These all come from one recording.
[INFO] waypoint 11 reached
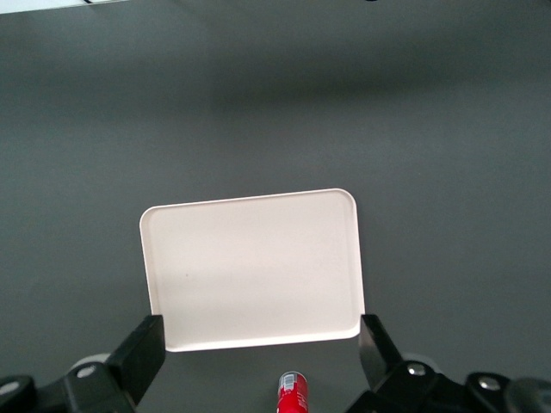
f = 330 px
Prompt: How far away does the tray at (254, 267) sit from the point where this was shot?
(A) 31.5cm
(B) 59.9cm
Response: B

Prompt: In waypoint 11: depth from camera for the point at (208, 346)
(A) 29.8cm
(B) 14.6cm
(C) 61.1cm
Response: C

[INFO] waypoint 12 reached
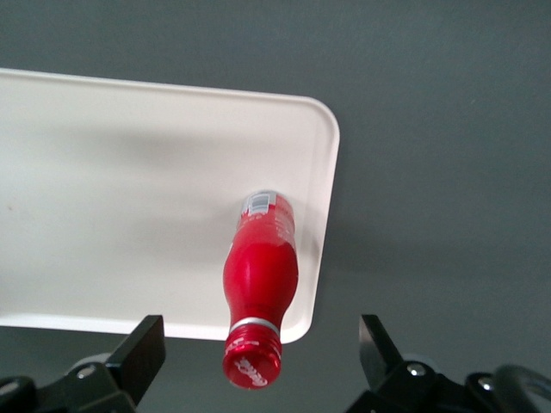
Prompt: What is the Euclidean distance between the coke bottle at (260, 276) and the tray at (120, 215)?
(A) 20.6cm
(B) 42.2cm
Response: A

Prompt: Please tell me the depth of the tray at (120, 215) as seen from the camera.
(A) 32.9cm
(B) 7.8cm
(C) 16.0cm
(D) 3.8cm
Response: A

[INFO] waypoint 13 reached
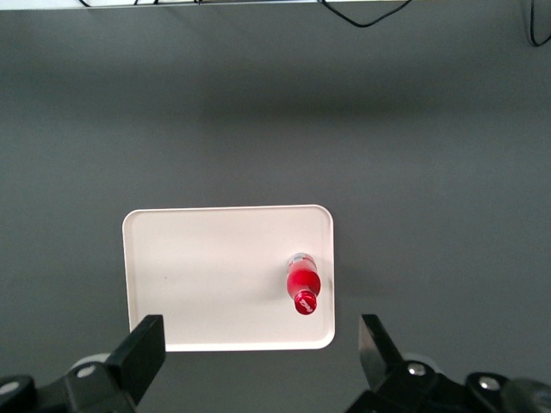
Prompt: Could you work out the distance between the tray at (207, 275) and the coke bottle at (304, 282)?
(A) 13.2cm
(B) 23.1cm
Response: B

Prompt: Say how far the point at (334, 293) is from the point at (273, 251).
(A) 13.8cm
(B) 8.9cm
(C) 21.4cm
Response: A

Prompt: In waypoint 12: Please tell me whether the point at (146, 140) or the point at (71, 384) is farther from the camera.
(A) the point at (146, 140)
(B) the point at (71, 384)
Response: A

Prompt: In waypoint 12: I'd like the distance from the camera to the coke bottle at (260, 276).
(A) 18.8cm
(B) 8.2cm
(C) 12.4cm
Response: A

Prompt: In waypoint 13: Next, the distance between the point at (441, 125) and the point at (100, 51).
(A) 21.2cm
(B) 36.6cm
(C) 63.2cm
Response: C

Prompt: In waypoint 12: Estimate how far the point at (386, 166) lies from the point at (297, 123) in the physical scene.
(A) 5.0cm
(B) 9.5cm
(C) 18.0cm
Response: B

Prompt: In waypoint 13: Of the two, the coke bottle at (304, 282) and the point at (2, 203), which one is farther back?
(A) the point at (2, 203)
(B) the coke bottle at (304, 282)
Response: A

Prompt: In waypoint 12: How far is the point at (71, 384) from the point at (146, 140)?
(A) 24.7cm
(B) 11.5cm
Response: A

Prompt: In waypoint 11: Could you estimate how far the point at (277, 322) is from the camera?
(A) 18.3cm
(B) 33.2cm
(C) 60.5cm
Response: C

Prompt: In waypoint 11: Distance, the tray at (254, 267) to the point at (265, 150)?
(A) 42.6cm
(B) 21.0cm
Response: B

